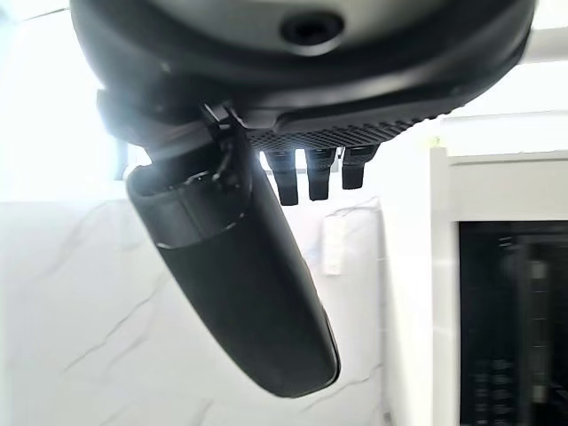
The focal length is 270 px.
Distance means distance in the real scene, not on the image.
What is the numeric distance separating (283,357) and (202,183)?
6.0 centimetres

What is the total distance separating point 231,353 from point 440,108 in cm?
8.5

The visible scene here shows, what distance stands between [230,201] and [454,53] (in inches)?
2.03

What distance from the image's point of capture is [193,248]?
6.8 cm

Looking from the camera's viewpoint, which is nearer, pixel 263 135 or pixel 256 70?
pixel 256 70

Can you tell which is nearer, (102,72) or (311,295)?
(102,72)

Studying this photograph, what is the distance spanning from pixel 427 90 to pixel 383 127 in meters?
0.02

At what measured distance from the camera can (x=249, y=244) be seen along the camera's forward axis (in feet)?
0.23

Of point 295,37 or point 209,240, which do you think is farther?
point 209,240

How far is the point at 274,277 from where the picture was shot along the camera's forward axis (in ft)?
0.24

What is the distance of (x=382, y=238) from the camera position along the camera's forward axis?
34.17 inches

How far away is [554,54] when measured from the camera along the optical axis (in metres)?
0.40

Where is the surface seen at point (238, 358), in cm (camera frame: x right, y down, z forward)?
(-1.4, 4.3, 8.4)

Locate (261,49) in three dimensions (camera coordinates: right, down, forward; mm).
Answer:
(-4, -30, 46)

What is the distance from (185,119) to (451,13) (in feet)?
0.17

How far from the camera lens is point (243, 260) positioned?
6.9 centimetres

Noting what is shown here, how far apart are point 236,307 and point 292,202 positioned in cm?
9.7

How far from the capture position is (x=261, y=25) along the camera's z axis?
0.04 metres

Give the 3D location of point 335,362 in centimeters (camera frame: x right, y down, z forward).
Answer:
(1.9, 5.2, 9.8)

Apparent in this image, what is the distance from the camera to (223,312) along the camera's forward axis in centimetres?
7.5

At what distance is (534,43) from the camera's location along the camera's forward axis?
40.8cm
